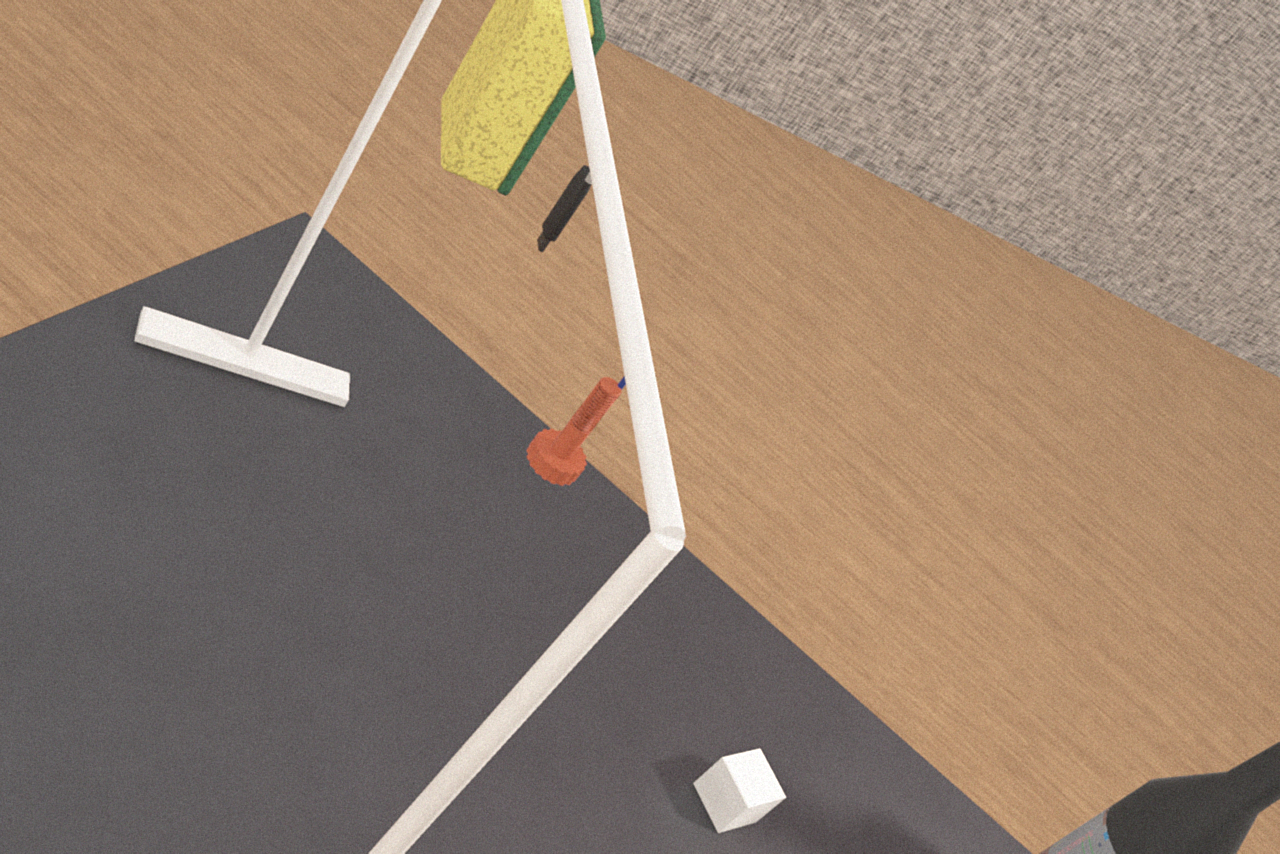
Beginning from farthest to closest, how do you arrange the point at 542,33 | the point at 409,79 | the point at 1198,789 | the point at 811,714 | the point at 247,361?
1. the point at 409,79
2. the point at 811,714
3. the point at 247,361
4. the point at 1198,789
5. the point at 542,33

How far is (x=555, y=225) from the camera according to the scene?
499 mm

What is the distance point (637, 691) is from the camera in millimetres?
984

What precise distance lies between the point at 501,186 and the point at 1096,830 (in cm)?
62.9

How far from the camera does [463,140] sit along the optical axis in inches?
25.58

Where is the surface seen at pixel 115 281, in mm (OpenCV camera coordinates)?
(-762, -211, 1900)

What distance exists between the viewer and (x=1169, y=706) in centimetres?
270.9

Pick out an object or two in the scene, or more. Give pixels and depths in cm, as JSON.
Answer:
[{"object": "plug", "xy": [564, 208], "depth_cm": 49.5}, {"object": "bolt", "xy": [564, 446], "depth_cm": 42.2}]

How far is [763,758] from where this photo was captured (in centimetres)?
95.0

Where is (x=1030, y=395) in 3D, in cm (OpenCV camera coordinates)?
(100.9, -8.1, 337.9)

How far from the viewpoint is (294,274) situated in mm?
932

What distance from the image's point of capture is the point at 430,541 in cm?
97.2

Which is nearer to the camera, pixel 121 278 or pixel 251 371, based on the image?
pixel 251 371

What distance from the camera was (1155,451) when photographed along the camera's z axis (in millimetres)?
3580

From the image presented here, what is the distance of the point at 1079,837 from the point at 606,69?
8.800 ft

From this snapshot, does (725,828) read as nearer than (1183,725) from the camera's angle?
Yes

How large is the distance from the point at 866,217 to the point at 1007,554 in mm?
1183

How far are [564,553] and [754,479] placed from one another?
4.689 feet
